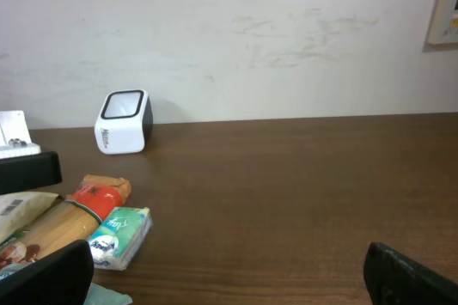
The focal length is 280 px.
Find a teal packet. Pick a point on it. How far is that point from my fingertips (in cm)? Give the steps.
Where the fingertips would meet: pixel (226, 256), depth ~ 9.5 cm
Teal packet: pixel (115, 240), depth ~ 29.9 cm
Ahead = object depth - fingertip depth = 29.9 - 9.5 = 20.4 cm
Right of the fingertips ~ -12.0 cm
Down from the fingertips ~ 5.9 cm
Straight-line distance = sqrt(ahead**2 + right**2 + down**2) = sqrt(20.4**2 + (-12.0)**2 + 5.9**2) = 24.4 cm
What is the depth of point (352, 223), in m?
0.335
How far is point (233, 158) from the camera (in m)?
0.493
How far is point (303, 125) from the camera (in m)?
0.590
